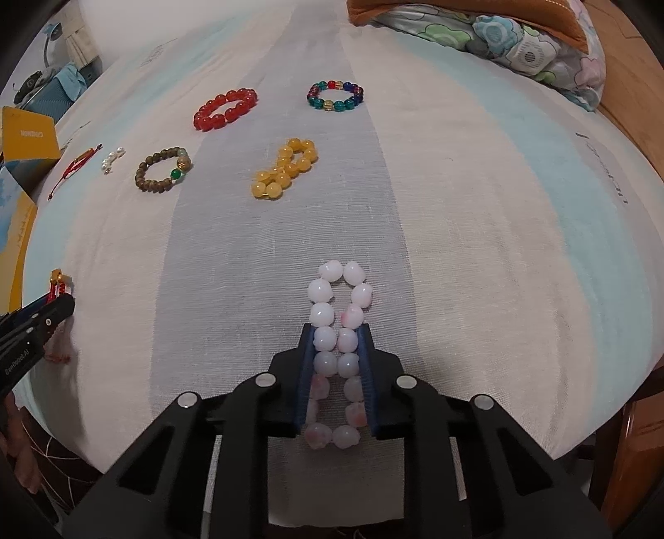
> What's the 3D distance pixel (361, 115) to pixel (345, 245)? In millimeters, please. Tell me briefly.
Close to 137 mm.
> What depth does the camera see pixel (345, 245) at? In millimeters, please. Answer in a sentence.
It's about 138 mm away.
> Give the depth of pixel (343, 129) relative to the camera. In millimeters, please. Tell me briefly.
Roughly 185 mm from the viewpoint.
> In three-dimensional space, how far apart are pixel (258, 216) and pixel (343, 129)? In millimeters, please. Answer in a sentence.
They're about 105 mm apart.
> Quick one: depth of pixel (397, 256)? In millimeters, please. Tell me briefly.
135 mm or so.
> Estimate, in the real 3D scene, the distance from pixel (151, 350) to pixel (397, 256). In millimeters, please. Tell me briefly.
Best guess: 148 mm.
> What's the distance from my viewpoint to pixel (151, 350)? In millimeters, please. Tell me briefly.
Estimated at 109 mm.
